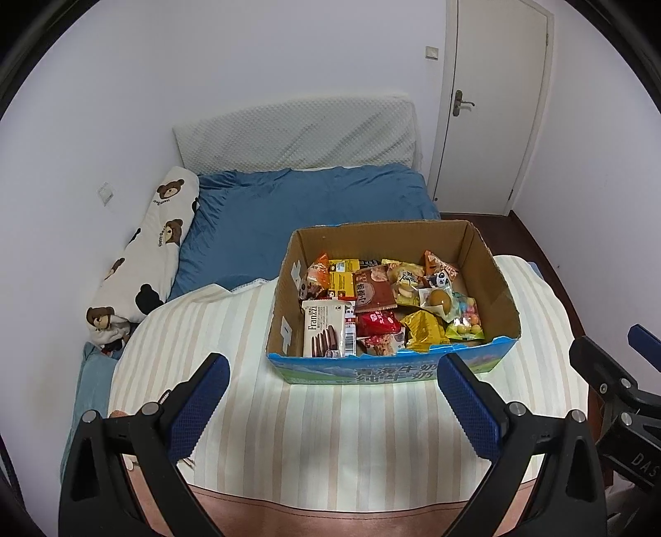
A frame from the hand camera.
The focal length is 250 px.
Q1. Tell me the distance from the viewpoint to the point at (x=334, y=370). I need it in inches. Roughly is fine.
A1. 12

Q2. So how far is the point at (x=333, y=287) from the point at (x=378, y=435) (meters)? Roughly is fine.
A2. 0.25

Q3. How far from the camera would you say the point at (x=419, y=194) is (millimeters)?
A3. 1188

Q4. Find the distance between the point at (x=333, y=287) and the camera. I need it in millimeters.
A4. 437

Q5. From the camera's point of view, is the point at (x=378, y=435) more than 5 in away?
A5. yes

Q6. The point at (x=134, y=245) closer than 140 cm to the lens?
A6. yes

